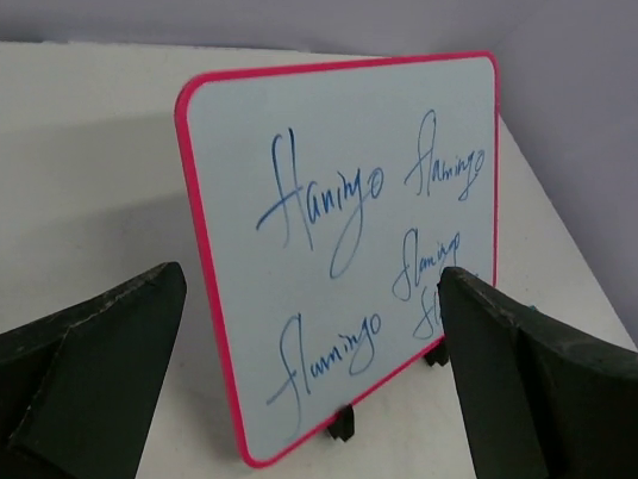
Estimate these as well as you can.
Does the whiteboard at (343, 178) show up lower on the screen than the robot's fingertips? No.
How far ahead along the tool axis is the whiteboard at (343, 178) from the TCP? Close to 16.5 centimeters.
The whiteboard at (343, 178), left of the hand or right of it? Right, that's it.
